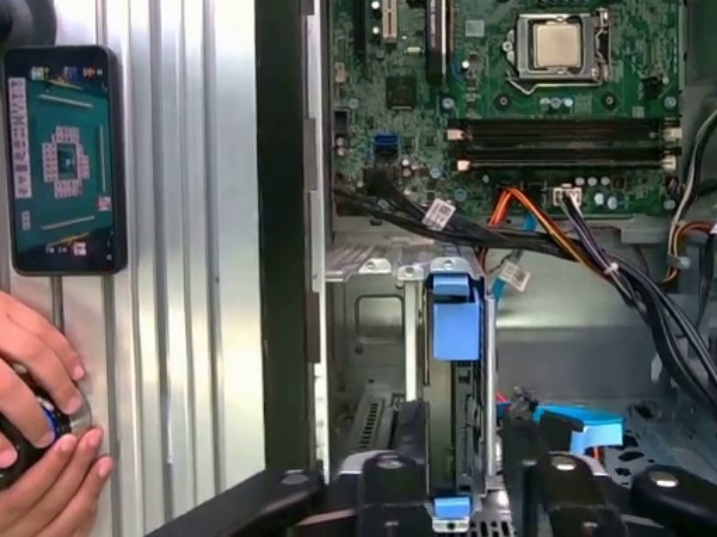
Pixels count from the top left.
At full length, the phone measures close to 0.165 metres.
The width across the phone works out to 0.081 metres.
